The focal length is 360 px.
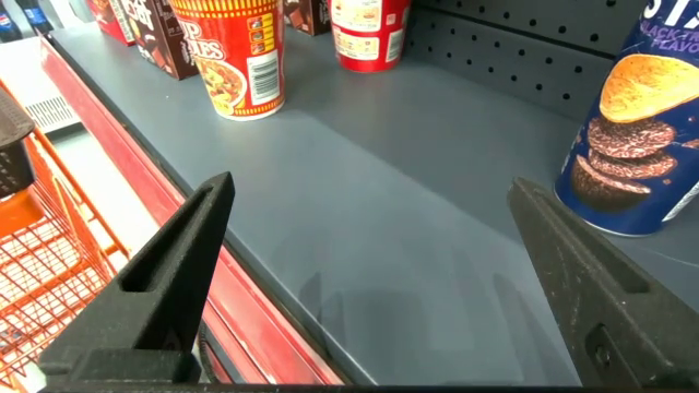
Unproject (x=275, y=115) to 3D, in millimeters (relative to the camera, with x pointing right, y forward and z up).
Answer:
(-61, 301, 68)

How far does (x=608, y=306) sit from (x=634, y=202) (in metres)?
0.169

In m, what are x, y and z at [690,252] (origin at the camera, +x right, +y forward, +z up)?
(0.195, 0.202, -0.032)

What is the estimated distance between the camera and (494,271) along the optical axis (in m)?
0.191

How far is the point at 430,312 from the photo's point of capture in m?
0.175

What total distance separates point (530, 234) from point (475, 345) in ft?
0.255

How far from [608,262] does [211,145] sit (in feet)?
0.838

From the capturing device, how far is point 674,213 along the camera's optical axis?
0.673 ft

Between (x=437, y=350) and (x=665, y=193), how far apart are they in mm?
156

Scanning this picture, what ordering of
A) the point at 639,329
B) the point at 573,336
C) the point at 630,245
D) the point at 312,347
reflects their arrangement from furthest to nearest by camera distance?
1. the point at 630,245
2. the point at 312,347
3. the point at 573,336
4. the point at 639,329

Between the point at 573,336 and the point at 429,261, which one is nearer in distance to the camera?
the point at 573,336

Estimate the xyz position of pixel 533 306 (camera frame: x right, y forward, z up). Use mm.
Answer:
(92, 177, -55)

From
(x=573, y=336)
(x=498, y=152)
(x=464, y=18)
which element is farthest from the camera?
(x=464, y=18)

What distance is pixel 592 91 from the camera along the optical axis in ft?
1.000

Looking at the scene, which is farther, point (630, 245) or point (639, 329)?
point (630, 245)

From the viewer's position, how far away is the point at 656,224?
210 millimetres

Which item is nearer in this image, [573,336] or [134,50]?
[573,336]

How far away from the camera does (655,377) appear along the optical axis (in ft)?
0.211

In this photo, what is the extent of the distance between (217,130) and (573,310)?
26.7 cm

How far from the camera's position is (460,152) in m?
0.260

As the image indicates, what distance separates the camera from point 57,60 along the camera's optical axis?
15.32 inches

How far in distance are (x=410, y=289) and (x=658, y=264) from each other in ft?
0.467

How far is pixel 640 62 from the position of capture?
17.6cm
